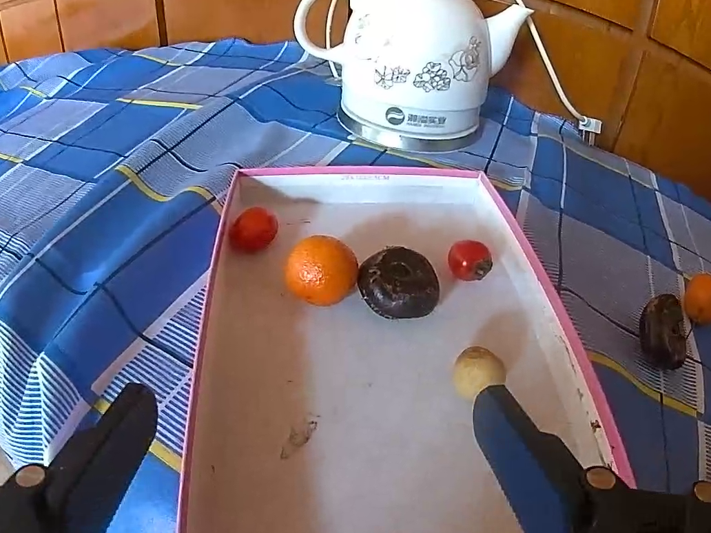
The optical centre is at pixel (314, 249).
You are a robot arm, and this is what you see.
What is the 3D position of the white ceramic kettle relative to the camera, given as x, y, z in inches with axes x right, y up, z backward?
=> (3.6, 7.1, -12.8)
